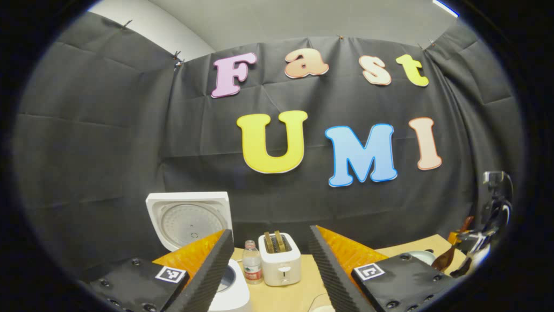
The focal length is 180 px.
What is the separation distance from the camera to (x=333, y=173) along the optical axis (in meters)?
0.770

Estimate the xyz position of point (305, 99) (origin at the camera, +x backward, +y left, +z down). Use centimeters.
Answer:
(-83.0, -15.0, -32.6)

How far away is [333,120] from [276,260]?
70.8 cm

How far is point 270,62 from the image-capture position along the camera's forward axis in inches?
34.82

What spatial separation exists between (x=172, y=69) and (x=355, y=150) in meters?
1.365

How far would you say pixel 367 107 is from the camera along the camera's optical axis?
74.8cm

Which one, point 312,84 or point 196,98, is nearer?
point 312,84

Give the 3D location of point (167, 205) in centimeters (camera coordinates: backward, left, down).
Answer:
(-40.5, 31.5, 16.4)

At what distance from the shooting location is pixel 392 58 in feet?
2.378

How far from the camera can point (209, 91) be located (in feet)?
3.068

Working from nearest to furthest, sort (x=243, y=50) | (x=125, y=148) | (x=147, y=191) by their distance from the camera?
(x=125, y=148) → (x=147, y=191) → (x=243, y=50)

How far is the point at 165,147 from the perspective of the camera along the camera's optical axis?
2.976ft

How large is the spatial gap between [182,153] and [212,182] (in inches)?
10.63

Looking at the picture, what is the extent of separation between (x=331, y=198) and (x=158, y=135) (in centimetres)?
106.5

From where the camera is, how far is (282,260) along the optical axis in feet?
1.485

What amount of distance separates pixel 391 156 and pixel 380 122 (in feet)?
0.656

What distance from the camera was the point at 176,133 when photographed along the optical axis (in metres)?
0.914

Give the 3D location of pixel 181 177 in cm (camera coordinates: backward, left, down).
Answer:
(-88.0, 55.1, 14.3)

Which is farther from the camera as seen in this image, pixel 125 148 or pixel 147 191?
pixel 147 191

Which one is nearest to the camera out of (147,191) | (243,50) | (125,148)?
(125,148)

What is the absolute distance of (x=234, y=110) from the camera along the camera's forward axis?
88.9 cm

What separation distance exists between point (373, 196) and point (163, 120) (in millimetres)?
1309
